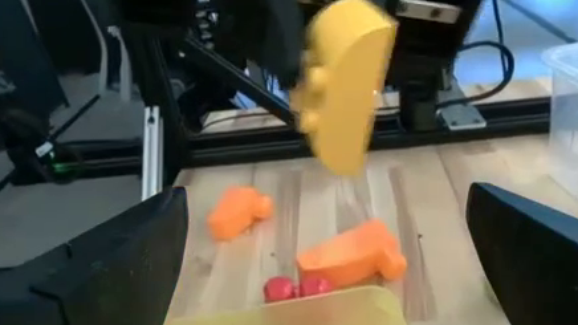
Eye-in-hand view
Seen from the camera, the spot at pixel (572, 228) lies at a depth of 8 centimetres.
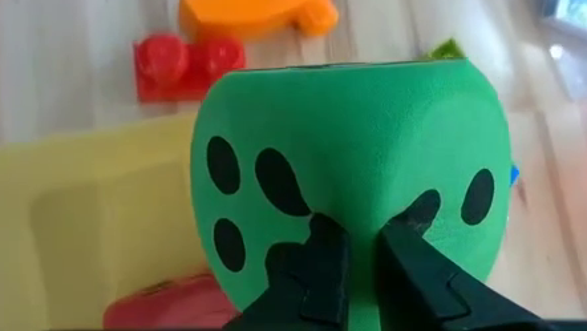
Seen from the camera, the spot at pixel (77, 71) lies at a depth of 26 centimetres.
